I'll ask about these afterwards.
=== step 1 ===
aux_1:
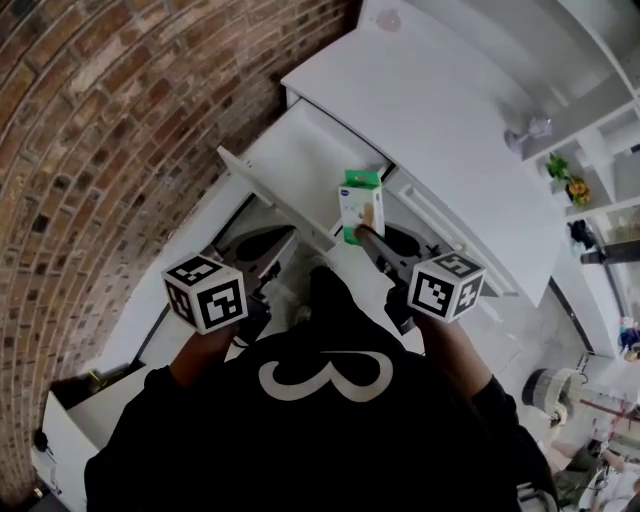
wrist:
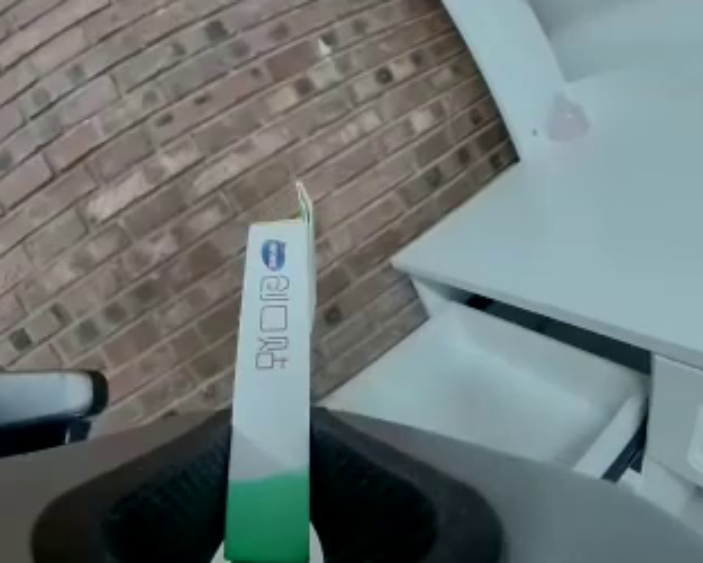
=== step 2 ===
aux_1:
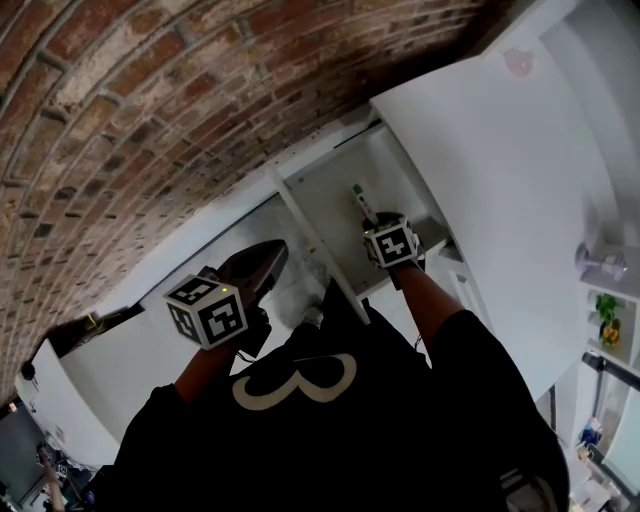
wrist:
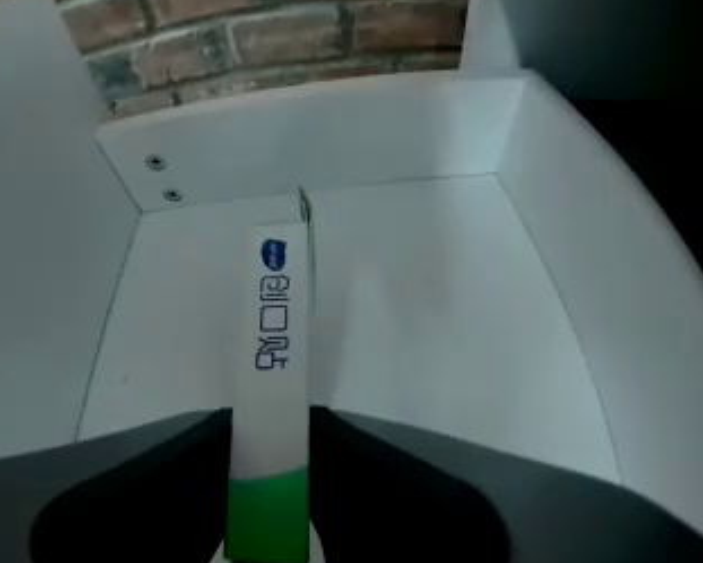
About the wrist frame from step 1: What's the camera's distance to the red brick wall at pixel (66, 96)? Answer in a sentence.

The camera is 15.7 inches from the red brick wall at pixel (66, 96).

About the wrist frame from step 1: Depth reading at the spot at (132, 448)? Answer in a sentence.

It's 2.8 inches away.

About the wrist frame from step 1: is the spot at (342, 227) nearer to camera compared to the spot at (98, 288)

nope

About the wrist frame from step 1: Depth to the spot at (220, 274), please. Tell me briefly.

About 22.9 inches from the camera.

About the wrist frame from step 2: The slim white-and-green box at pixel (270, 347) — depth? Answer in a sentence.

That's 4.1 inches.

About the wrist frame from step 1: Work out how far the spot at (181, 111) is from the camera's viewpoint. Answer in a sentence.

I'd say 19.4 inches.

